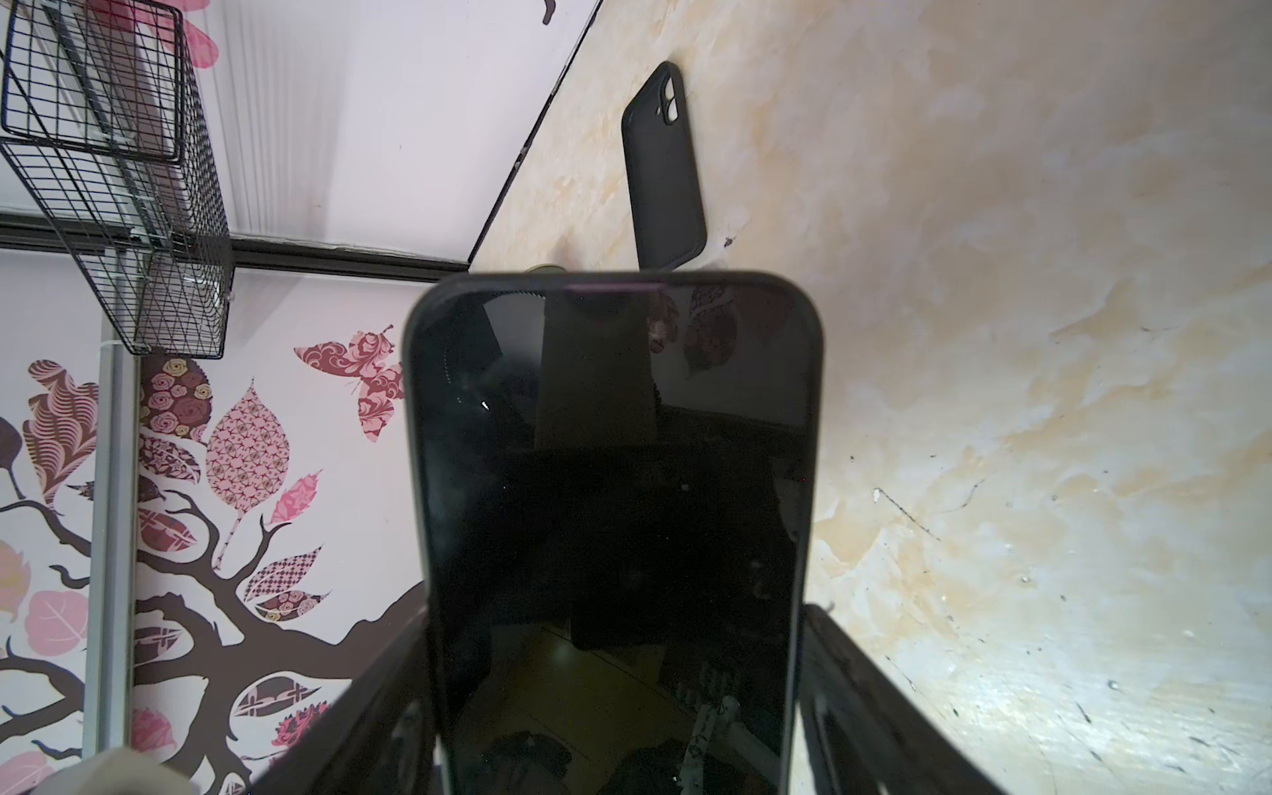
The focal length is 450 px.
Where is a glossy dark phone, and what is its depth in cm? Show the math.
Position in the image: (563, 641)
Edges: (422, 533), (807, 533)
Size in pixels = 807 - 422 = 385 px
True size ≈ 7.0 cm
Depth = focal length × true size / size in pixels = 450 × 7.0 / 385 = 8.2 cm
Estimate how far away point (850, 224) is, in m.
0.25
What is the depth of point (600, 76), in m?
0.45
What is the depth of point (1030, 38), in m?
0.19
